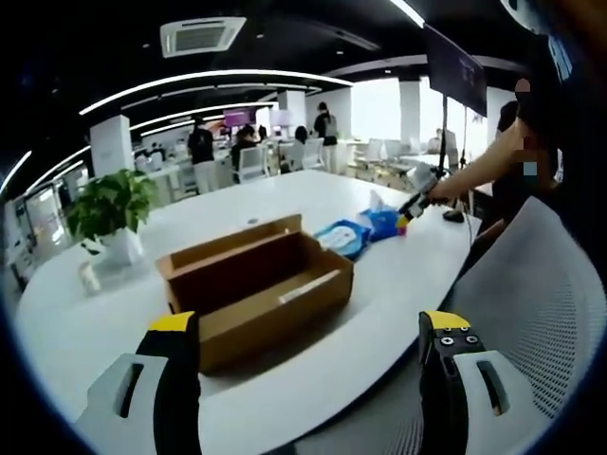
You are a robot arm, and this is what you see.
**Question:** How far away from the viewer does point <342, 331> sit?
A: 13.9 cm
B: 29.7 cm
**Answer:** B

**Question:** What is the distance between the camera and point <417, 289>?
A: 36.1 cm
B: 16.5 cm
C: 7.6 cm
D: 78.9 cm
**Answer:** A

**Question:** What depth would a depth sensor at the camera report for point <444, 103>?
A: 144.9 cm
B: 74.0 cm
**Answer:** B

